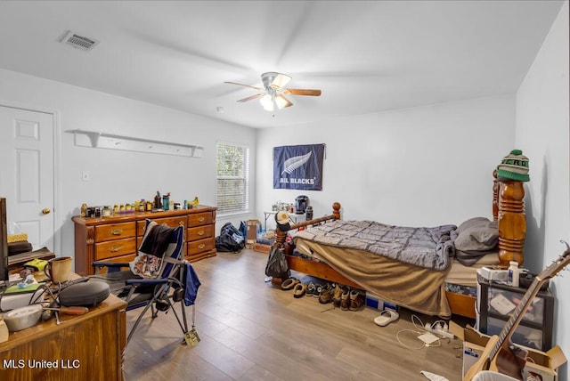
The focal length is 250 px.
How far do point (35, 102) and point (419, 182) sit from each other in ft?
16.8

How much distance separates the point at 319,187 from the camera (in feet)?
16.0

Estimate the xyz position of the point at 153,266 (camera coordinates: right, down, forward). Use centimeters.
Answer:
(-116, 67, 222)

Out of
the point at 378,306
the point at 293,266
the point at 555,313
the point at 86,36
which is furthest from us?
the point at 293,266

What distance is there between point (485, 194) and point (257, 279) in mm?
3265

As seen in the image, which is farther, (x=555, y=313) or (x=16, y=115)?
(x=16, y=115)

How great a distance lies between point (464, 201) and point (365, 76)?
2272mm

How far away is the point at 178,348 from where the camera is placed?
2.01m

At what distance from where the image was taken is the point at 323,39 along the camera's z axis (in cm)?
204

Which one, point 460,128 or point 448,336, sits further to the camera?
point 460,128

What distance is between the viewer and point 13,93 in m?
2.79

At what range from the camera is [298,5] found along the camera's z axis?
166cm

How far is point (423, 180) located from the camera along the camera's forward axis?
3809 millimetres

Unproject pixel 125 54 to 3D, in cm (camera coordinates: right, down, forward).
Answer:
(-150, -128, 237)

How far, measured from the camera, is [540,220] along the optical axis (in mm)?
1999

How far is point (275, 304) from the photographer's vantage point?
276 centimetres

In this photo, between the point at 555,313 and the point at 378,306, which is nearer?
the point at 555,313

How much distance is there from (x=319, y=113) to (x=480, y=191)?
2.61m

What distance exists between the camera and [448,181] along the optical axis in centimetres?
362

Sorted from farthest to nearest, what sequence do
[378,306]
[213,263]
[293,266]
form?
[213,263]
[293,266]
[378,306]

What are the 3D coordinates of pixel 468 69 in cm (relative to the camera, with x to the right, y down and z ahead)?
(186, -122, 255)

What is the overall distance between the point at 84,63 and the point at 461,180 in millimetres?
4752

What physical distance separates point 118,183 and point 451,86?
182 inches
